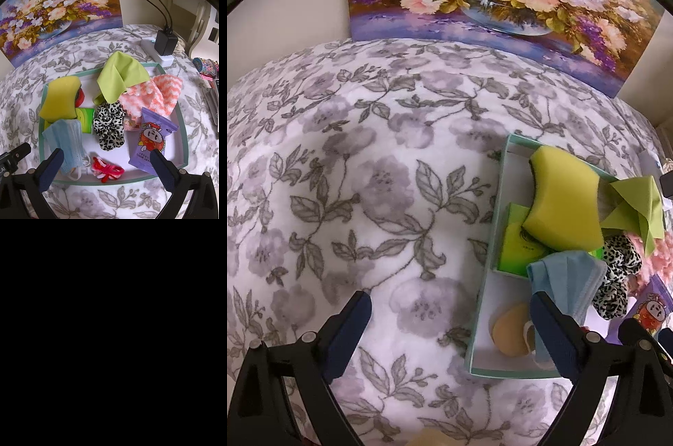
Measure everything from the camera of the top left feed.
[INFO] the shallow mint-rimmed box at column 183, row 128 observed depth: 0.16 metres
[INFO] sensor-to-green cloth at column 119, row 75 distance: 0.19 metres
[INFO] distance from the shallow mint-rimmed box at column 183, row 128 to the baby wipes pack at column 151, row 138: 0.09 metres
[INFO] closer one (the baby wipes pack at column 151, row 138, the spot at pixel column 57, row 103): the baby wipes pack at column 151, row 138
